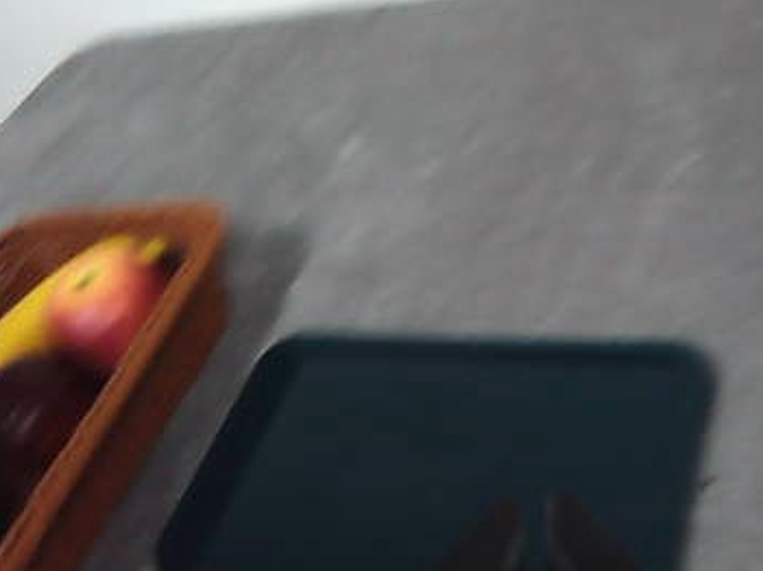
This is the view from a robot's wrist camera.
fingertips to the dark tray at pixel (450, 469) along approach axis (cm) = 31.3
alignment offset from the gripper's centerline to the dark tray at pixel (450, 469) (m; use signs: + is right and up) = -0.039, -0.184
